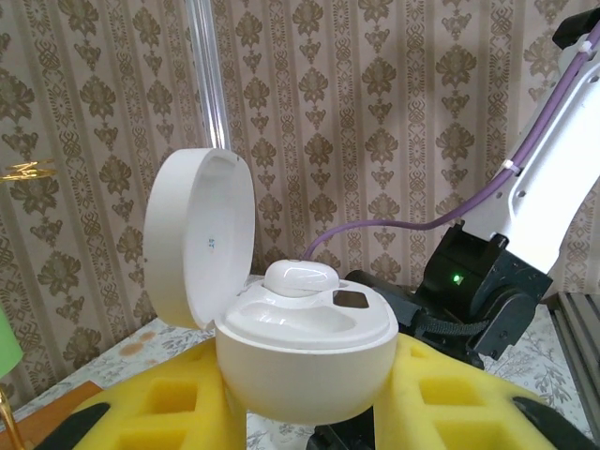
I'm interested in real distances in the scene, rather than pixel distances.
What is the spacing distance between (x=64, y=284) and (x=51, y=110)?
0.910 ft

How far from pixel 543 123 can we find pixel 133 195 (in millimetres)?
672

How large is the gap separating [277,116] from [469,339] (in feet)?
2.235

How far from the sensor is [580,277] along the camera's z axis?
26.11 inches

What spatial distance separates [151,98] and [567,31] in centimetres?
69.3

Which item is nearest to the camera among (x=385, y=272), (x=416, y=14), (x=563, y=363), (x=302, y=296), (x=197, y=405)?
(x=197, y=405)

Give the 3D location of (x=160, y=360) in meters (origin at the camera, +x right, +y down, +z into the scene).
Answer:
(-0.234, 0.222, 0.597)

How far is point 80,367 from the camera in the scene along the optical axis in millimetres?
614

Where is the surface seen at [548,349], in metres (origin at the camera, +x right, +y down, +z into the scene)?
(0.362, 0.182, 0.532)

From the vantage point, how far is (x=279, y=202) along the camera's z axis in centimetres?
89.3

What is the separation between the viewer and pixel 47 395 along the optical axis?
0.540 meters

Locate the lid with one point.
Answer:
[199, 234]

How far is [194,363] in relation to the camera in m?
0.080

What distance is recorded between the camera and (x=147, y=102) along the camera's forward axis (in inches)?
28.66

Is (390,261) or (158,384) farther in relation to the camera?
(390,261)

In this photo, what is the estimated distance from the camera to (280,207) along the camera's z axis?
0.895 m

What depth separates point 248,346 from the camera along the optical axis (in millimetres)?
72

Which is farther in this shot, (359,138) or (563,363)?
(359,138)
